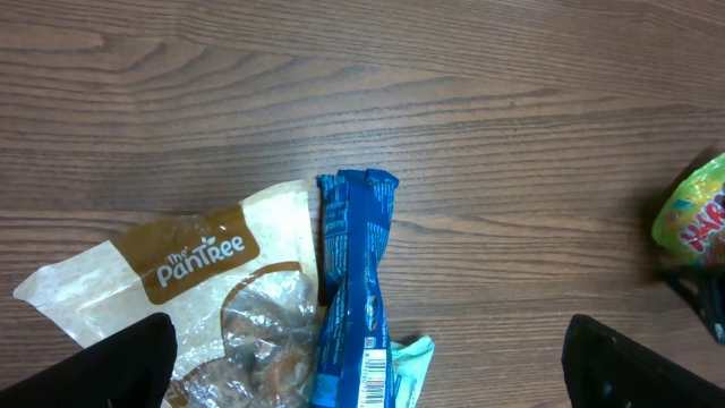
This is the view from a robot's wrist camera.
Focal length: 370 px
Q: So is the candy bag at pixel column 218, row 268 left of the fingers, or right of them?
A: left
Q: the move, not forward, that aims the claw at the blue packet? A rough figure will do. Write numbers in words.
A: left by one centimetre, down by eleven centimetres
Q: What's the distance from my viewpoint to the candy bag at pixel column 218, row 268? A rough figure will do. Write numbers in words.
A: twenty-three centimetres
